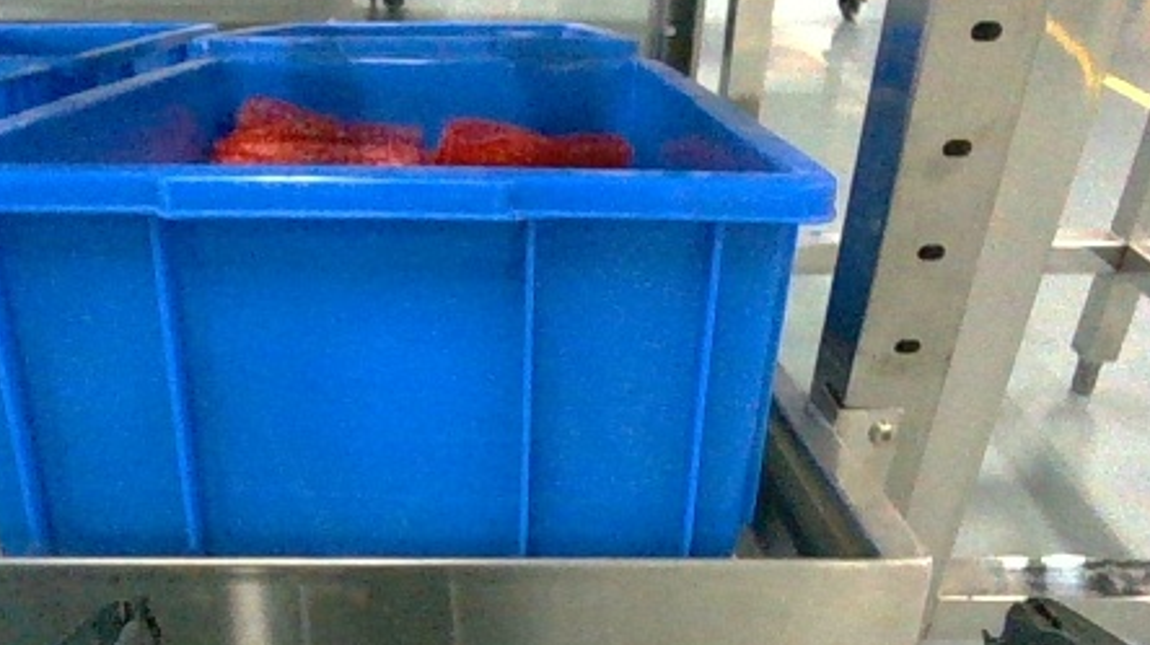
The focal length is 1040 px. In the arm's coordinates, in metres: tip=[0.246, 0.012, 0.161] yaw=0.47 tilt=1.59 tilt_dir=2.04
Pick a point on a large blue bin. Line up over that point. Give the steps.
Large blue bin: at (211, 358)
Going straight down, the gripper lands: below the picture
Offset right in the picture ≈ -0.111 m
Offset up in the picture ≈ 0.273 m
Picture right, in the arm's axes = (cos(yaw), sin(yaw)) = (cos(0.47), sin(0.47)) = (0.892, 0.453)
Picture up, in the arm's axes = (-sin(yaw), cos(yaw)) = (-0.453, 0.892)
Move = offset right × picture right + offset up × picture up = -0.111 × (0.892, 0.453) + 0.273 × (-0.453, 0.892) = (-0.223, 0.193) m
Goal = tip + move = (0.246, 0.012) + (-0.223, 0.193) = (0.023, 0.205) m
Length of the move = √((-0.223)² + 0.193²) = 0.295 m
Lined up to begin with (within 0.02 m)? 0.295 ≥ 0.02, so no
